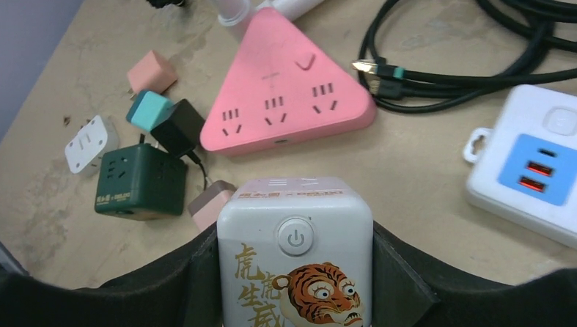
Input: Tell me: the teal block at <147, 110> or the pink triangular strip at <292, 86>, which is nearer the camera?
Output: the pink triangular strip
Input: Taking the dark green cube socket at <141, 182> as the reference, how far behind it is the white adapter at <92, 142> in depth? Report lengths in millimeters.
Output: approximately 107 mm
Input: Could you tell me how far apart the white adapter at <92, 142> and the dark green cube socket at <141, 182> really are? Report lengths in millimeters.
Output: approximately 155 mm
Input: Distance from camera: which is greater, the white cube socket at <295, 285> or the black plug at <177, 127>?
Output: the black plug
Input: Tell me the distance between the camera and the surface at <322, 67>. Report lengths in millimeters.
Output: approximately 247 mm
Input: Has the surface at <295, 147> got more than 200 mm of space between it and the camera?
Output: yes
Input: Next: depth of the surface at <189, 197> minus depth of the surface at <417, 113>. Report lengths in millimeters.
Output: approximately 71 mm
Input: 60 mm — is the surface at <363, 275> closer than that to the camera?
Output: no
